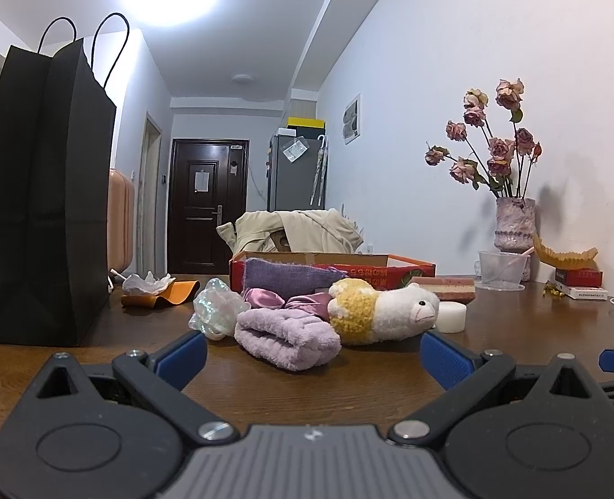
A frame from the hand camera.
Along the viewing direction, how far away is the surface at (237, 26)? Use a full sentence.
Seen from the camera, the surface at (237, 26) lies at a depth of 2.65 m.
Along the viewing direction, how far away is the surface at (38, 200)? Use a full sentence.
Seen from the camera, the surface at (38, 200) lies at a depth of 0.26 m.
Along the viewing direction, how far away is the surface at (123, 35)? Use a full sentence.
Seen from the camera, the surface at (123, 35) lies at a depth of 2.41 m.
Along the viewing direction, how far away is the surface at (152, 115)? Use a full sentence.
Seen from the camera, the surface at (152, 115) lies at a depth of 3.58 m.
